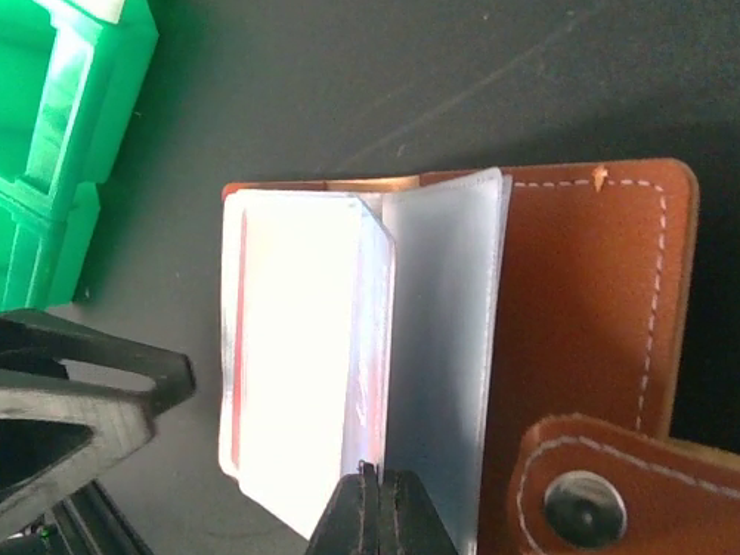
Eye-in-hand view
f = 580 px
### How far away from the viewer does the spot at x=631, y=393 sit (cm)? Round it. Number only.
8

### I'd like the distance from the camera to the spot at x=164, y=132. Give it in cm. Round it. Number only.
27

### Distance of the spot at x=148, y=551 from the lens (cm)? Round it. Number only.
28

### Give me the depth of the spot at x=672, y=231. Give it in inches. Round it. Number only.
3

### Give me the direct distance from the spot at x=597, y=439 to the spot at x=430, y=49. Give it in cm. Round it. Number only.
10

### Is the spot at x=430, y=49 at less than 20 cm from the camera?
Yep

